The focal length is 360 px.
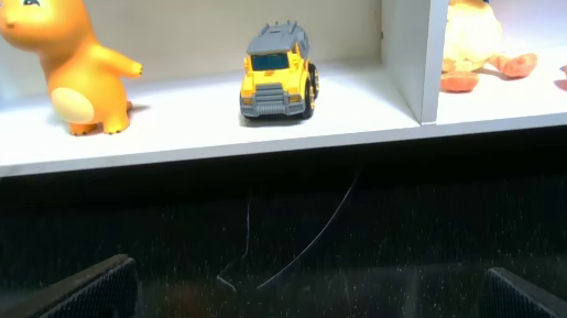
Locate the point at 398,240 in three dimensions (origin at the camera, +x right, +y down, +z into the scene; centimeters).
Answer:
(9.9, 7.1, 30.4)

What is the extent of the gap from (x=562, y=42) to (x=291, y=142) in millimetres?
341

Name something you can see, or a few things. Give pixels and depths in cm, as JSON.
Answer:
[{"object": "yellow-and-grey toy truck", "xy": [279, 74], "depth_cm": 29.5}]

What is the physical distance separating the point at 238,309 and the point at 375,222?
145 mm

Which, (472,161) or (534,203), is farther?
(472,161)

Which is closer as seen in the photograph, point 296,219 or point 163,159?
point 163,159

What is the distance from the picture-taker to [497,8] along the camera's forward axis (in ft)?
1.24

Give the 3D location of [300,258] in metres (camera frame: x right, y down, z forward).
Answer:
(0.014, 0.085, 0.301)

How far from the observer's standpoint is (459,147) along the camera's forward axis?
1.352ft

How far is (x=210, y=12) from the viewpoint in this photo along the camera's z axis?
0.43m

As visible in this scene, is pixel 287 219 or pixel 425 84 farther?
pixel 287 219

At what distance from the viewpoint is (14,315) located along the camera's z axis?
0.06 metres

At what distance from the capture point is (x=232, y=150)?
0.30 m

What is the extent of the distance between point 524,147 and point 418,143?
113 millimetres

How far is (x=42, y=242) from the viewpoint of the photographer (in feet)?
1.21

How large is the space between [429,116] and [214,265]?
0.22 metres

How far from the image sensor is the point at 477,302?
0.24m

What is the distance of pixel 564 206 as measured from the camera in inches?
12.18
